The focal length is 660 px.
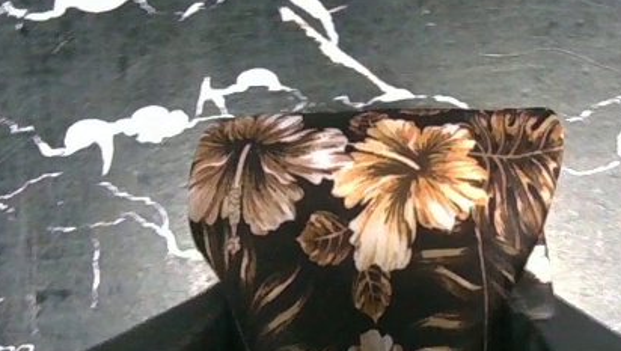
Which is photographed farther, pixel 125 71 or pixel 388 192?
pixel 125 71

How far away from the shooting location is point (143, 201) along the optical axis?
6.37 inches

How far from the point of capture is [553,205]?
0.15 meters

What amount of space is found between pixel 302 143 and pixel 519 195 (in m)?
0.04

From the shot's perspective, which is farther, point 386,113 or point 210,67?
point 210,67

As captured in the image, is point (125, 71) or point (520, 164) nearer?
point (520, 164)

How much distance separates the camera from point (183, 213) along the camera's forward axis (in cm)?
16.0

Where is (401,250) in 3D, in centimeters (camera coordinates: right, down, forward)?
(1.4, 1.2, 9.9)

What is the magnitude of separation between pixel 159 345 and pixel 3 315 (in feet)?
0.30

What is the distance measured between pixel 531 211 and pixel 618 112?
0.06 meters

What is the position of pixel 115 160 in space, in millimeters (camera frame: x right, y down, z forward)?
(-45, -3, 163)

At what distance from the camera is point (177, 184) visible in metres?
0.16

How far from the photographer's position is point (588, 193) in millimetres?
147

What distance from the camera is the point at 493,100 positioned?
15.0cm

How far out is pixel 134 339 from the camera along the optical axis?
9.5 centimetres

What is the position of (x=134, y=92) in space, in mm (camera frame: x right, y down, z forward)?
(-40, -19, 162)

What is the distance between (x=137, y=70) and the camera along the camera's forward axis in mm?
162

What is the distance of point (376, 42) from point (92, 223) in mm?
79

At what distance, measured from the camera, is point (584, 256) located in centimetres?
14.7

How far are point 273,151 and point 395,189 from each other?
0.88 inches

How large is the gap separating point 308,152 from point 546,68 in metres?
0.07
